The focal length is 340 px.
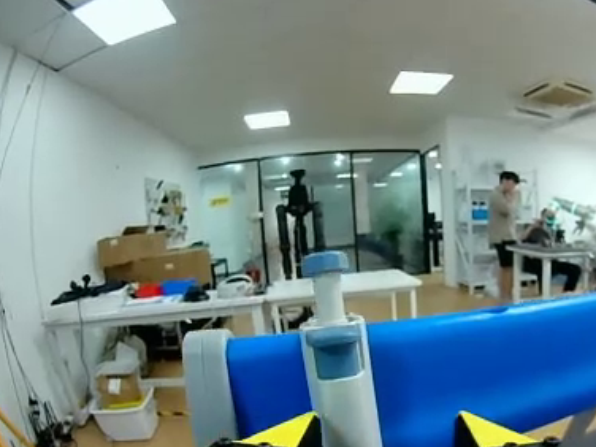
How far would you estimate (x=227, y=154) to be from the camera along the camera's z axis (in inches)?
235.48

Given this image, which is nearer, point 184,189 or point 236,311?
point 236,311

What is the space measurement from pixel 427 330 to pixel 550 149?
5600 millimetres

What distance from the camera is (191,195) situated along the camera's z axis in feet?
18.03

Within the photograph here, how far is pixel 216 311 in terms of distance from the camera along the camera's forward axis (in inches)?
63.13

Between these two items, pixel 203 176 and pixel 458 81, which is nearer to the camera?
pixel 458 81

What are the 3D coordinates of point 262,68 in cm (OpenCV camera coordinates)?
(-43.2, -154.0, 311.5)

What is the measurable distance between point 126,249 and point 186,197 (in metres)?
2.57

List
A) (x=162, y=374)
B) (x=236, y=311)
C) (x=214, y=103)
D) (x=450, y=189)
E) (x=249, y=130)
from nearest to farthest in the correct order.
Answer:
(x=236, y=311)
(x=162, y=374)
(x=214, y=103)
(x=450, y=189)
(x=249, y=130)

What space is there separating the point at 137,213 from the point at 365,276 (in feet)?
9.66

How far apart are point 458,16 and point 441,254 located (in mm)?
4260

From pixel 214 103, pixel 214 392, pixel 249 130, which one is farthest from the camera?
pixel 249 130

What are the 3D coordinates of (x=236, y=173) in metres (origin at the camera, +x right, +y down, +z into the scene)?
(-1.118, -0.912, 5.991)

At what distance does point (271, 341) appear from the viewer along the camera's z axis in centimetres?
14.3

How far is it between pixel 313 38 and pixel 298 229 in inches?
67.31

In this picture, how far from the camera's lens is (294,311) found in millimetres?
3349

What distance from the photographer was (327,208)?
19.176ft

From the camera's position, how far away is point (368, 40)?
2598mm

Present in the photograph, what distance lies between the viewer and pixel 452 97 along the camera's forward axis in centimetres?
375.0

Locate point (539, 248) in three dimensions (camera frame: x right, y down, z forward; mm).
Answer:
(2222, 147, 2555)

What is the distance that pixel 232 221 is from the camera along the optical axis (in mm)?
5985

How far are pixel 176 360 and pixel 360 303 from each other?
2371mm

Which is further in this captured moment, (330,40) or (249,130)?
(249,130)
